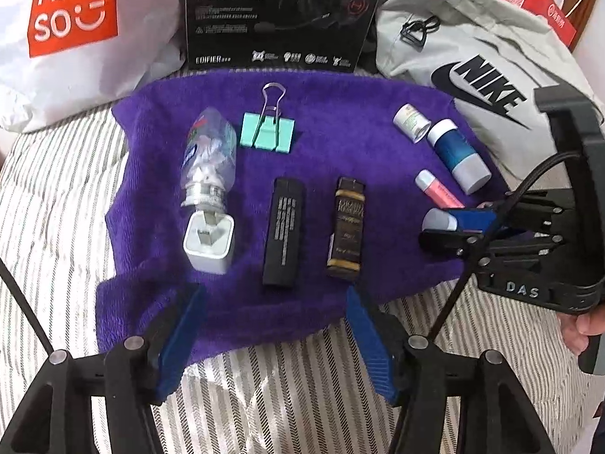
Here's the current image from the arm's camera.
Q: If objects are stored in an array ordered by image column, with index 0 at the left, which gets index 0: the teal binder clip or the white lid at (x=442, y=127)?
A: the teal binder clip
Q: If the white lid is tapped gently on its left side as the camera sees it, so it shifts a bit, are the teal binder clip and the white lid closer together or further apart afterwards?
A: further apart
